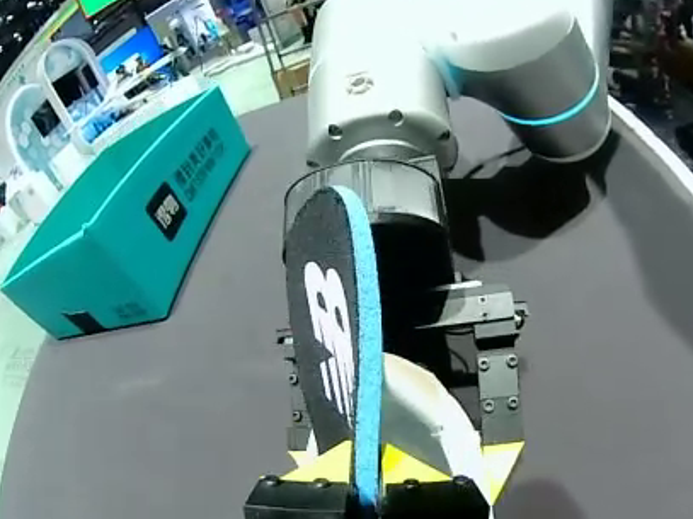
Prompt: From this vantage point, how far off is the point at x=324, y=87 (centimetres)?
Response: 21.2 centimetres

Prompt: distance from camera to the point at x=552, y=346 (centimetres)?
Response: 21.7 centimetres

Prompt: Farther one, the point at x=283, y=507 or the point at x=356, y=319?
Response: the point at x=356, y=319

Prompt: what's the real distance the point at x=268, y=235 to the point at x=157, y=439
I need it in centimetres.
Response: 24.7 centimetres

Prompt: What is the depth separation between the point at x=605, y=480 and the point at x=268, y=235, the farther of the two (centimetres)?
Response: 26.5 centimetres

